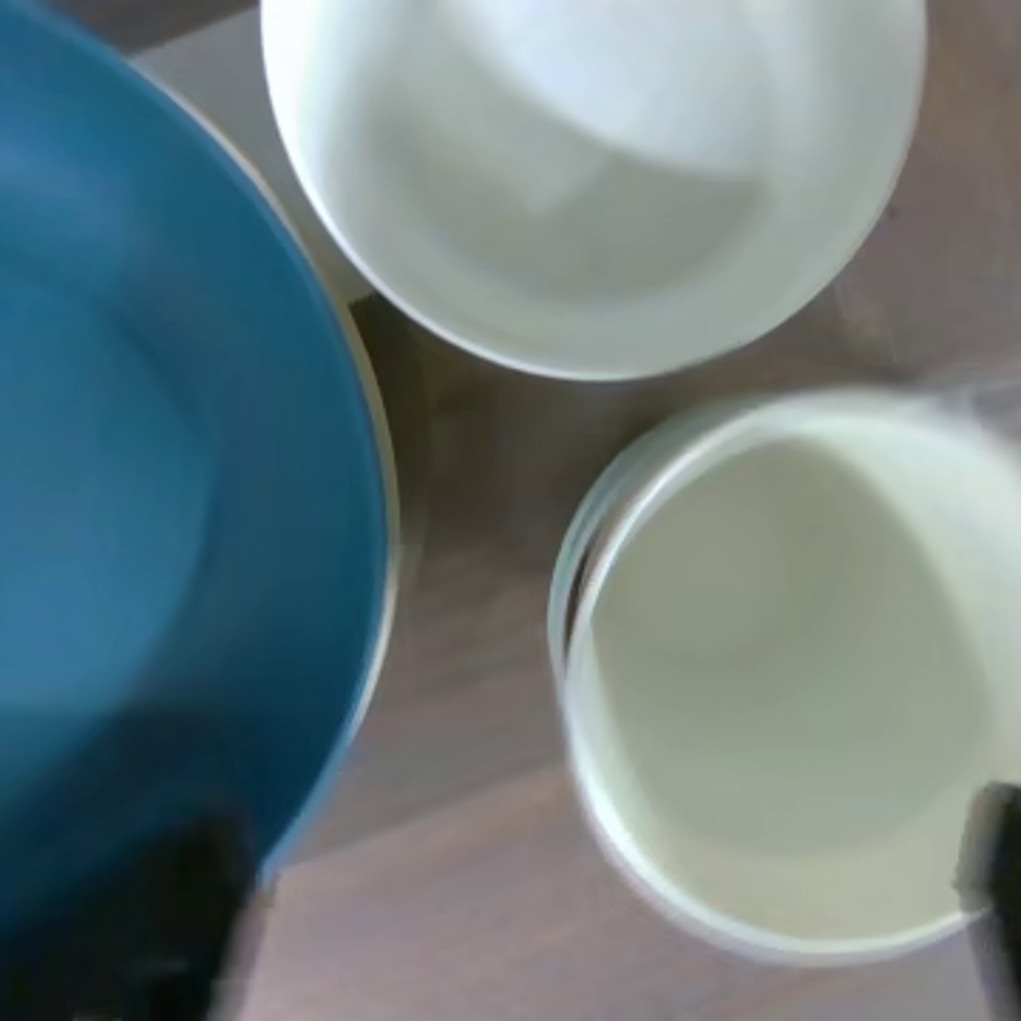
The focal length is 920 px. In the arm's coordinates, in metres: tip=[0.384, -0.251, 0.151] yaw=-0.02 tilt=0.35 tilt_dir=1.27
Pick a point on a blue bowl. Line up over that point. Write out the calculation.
Blue bowl: pixel (55, 492)
Where the gripper would land: (561, 572)
Offset right in the image ~ -0.116 m
Offset up in the image ~ 0.023 m
Image right, in the arm's axes = (cos(yaw), sin(yaw)) = (cos(-0.02), sin(-0.02)) = (1.000, -0.020)
Image up, in the arm's axes = (-sin(yaw), cos(yaw)) = (0.020, 1.000)
Move = offset right * image right + offset up * image up = -0.116 * (1.000, -0.020) + 0.023 * (0.020, 1.000) = (-0.116, 0.025) m
Target = tip + move = (0.384, -0.251) + (-0.116, 0.025) = (0.268, -0.226) m
Distance to move = sqrt((-0.116)**2 + 0.025**2) = 0.119 m
Lined up before the move (within 0.02 m)? 0.119 >= 0.02, so no
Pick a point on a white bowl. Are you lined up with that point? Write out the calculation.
White bowl: pixel (597, 168)
Where the gripper would land: (561, 572)
Offset right in the image ~ 0.008 m
Offset up in the image ~ 0.097 m
Image right, in the arm's axes = (cos(yaw), sin(yaw)) = (cos(-0.02), sin(-0.02)) = (1.000, -0.020)
Image up, in the arm's axes = (-sin(yaw), cos(yaw)) = (0.020, 1.000)
Move = offset right * image right + offset up * image up = 0.008 * (1.000, -0.020) + 0.097 * (0.020, 1.000) = (0.010, 0.097) m
Target = tip + move = (0.384, -0.251) + (0.010, 0.097) = (0.394, -0.154) m
Distance to move = sqrt(0.010**2 + 0.097**2) = 0.098 m
Lined up (within 0.02 m)? 0.098 >= 0.02, so no
